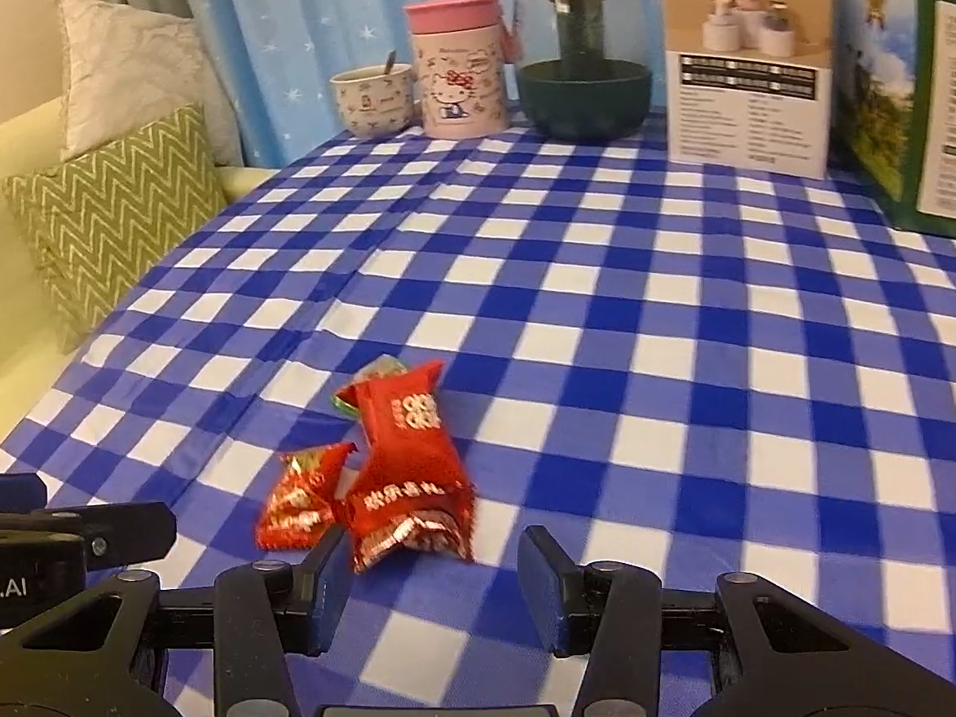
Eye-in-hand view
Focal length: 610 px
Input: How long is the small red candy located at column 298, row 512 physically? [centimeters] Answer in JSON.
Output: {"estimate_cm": 4.0}
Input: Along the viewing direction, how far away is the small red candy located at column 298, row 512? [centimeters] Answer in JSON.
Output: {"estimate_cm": 21.9}
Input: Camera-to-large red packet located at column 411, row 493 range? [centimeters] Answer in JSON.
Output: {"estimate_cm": 21.3}
